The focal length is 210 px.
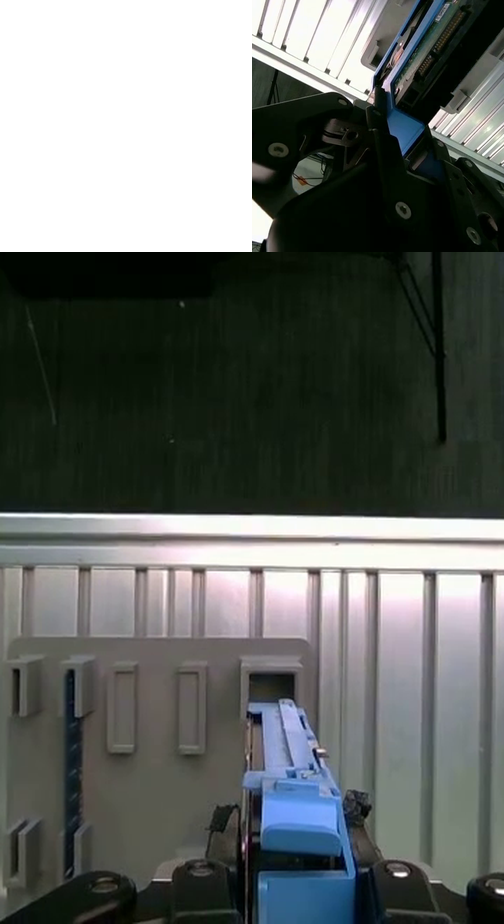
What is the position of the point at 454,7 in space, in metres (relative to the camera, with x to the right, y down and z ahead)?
(0.040, -0.063, 0.108)

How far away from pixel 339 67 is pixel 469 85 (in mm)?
235

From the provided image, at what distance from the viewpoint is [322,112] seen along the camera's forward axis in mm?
96

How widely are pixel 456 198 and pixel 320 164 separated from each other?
1371mm

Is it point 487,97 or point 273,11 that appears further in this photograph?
point 487,97

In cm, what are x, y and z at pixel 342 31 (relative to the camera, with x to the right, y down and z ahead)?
(-5.8, -15.2, 33.4)

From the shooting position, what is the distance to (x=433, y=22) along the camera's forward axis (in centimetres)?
13.4

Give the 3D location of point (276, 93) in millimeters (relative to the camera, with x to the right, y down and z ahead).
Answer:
(-546, -175, 1127)

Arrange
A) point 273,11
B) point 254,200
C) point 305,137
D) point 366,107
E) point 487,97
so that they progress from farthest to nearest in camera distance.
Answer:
point 487,97, point 273,11, point 366,107, point 305,137, point 254,200

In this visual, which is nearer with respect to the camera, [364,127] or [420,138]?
[364,127]

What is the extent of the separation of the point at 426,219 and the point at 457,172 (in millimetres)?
35

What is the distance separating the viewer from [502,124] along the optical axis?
42.2cm

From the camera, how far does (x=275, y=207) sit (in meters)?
0.065

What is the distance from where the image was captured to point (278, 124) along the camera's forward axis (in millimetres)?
79

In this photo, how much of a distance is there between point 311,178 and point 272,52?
1.219m

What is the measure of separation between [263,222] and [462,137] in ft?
1.417

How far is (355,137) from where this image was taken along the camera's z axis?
0.359ft

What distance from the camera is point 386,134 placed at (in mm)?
97

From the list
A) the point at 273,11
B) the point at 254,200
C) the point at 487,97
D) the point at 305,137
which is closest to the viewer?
the point at 254,200

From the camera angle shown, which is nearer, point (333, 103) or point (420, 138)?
point (333, 103)

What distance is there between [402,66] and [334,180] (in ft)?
0.355

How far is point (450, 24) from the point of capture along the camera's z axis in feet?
0.350

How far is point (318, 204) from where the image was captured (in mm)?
61
